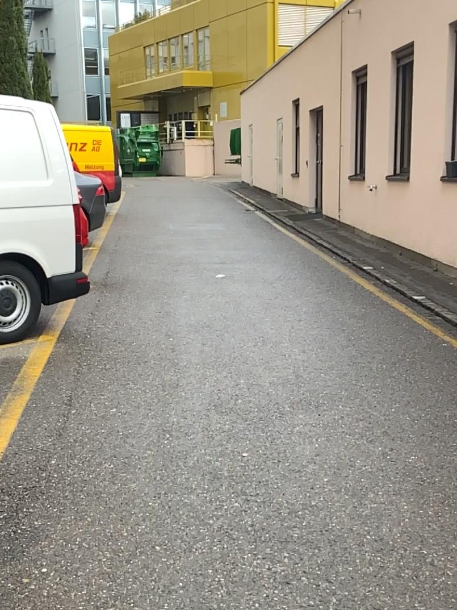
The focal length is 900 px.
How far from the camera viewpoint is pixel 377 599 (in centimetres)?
310

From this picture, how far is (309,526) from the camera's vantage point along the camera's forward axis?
3.69 meters

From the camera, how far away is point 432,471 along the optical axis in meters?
4.38

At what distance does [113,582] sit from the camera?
320cm

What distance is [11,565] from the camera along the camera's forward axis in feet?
10.8

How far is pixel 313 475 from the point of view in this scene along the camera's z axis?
426cm

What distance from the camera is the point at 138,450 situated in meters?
4.52
